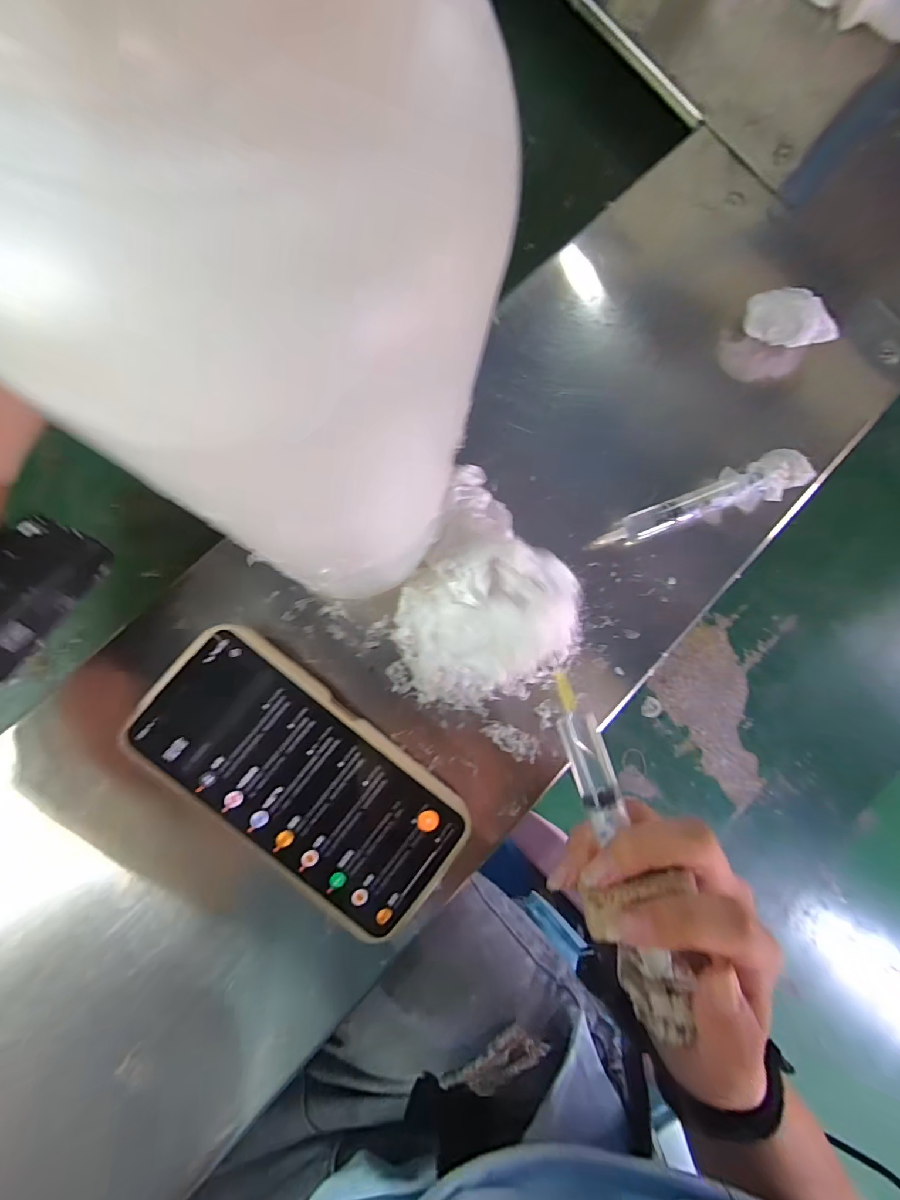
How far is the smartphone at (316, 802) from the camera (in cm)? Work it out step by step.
Edges: (168, 669), (436, 887)
Physical span parallel to the image plane ≈ 17.7 cm
Span in the image = √((436 − 168)² + (887 − 669)²) = 345 px
Focal length ≈ 450 px
Depth = focal length × physical span ÷ span in the image = 450 × 17.7 ÷ 345 = 23.1 cm
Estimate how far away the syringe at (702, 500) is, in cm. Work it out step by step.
Edges: (589, 548), (809, 461)
Physical span parallel to the image plane ≈ 14.6 cm
Span in the image = √((809 − 589)² + (548 − 461)²) = 237 px
Depth = focal length × physical span ÷ span in the image = 450 × 14.6 ÷ 237 = 27.7 cm
